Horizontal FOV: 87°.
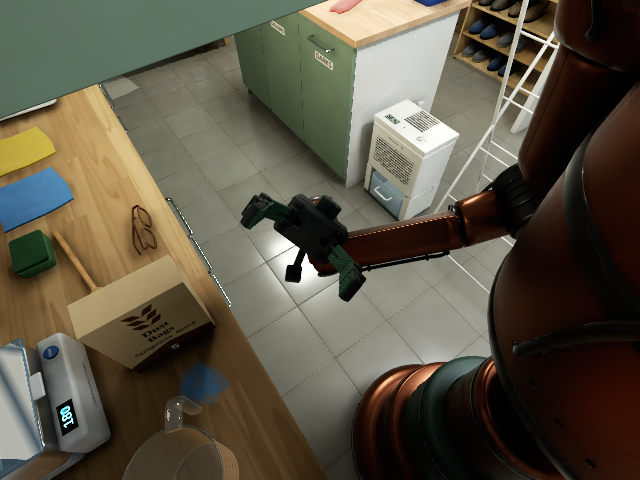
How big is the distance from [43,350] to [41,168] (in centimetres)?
59.5

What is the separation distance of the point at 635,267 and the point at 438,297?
1.54 metres

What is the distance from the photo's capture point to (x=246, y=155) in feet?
7.32

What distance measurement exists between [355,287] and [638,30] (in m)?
0.29

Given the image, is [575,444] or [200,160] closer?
[575,444]

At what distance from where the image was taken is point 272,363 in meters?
1.47

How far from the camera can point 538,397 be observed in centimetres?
28.4

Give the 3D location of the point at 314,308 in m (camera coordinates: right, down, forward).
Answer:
(-0.026, 0.329, 1.610)

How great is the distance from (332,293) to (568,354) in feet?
4.71

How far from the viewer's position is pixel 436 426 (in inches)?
28.63

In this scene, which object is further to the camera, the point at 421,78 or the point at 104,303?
the point at 421,78

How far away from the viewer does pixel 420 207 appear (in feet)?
6.09

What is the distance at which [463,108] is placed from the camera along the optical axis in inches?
99.06

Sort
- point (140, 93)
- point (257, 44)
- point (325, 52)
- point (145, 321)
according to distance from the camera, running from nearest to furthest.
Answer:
point (145, 321), point (325, 52), point (257, 44), point (140, 93)

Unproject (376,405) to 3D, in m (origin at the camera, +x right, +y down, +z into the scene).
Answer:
(0.200, 0.587, 1.188)

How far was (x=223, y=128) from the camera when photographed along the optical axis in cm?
239.4

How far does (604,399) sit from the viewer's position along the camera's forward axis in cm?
21.6

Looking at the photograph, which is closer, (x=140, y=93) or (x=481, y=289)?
(x=481, y=289)

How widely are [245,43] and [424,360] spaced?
2167 mm

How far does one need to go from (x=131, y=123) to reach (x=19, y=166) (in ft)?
5.75

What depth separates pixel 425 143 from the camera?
1.49 metres

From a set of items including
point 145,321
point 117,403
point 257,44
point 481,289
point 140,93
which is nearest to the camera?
point 145,321

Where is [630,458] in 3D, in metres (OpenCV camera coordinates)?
(0.199, 0.140, 0.215)
